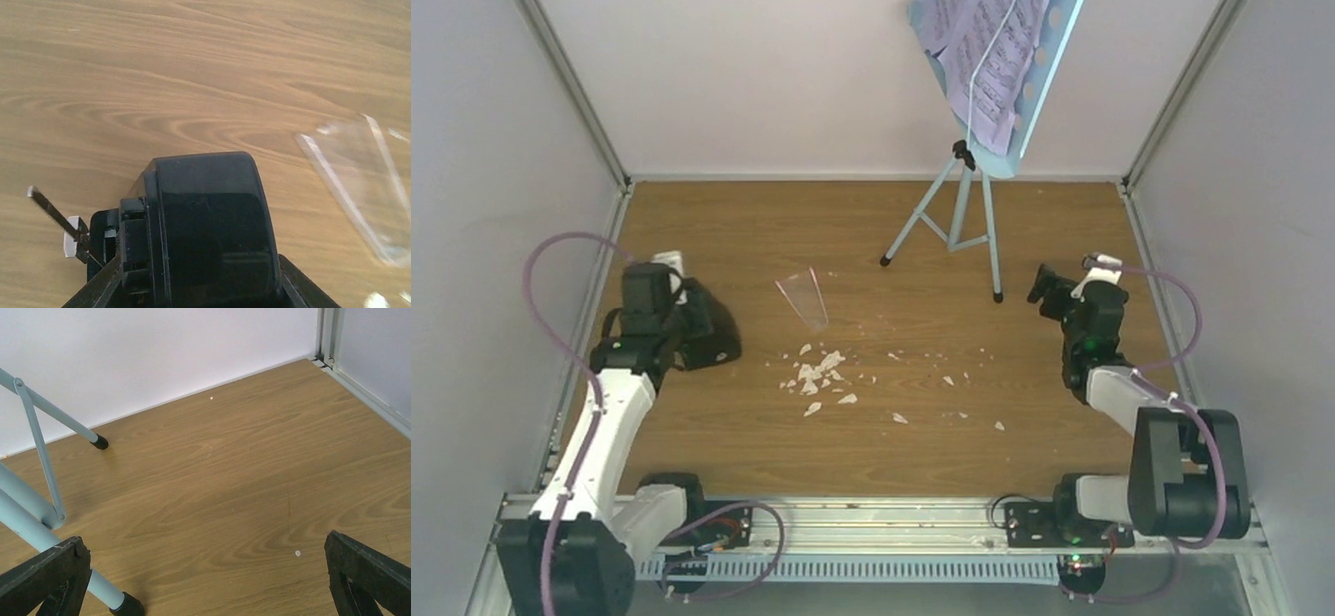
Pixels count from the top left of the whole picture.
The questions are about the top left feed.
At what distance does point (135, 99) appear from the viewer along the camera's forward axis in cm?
30.5

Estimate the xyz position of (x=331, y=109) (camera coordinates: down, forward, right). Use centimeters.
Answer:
(-4.7, 33.1, 13.3)

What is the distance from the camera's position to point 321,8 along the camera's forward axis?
392 millimetres

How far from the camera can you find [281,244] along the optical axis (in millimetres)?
266

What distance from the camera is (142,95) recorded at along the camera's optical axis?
0.307 meters

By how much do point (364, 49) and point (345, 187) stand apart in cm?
18.4

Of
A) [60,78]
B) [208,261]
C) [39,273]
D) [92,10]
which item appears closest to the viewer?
[208,261]

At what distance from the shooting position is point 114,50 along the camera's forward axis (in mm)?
325

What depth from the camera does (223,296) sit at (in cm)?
7.4

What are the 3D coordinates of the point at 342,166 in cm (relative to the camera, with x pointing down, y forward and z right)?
(1.2, 30.4, 13.5)

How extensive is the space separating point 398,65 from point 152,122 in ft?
0.981

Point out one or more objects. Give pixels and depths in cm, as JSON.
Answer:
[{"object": "table", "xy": [145, 66], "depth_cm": 32.2}, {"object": "black metronome", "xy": [212, 223], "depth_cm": 8.0}]

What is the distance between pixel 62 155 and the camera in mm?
272

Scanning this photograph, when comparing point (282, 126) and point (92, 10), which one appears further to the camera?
point (92, 10)

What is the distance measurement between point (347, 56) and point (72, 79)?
0.305 m

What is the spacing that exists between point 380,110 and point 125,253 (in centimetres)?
34.4

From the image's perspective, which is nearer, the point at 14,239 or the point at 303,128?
the point at 14,239

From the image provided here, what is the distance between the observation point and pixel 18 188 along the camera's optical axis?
0.836 ft
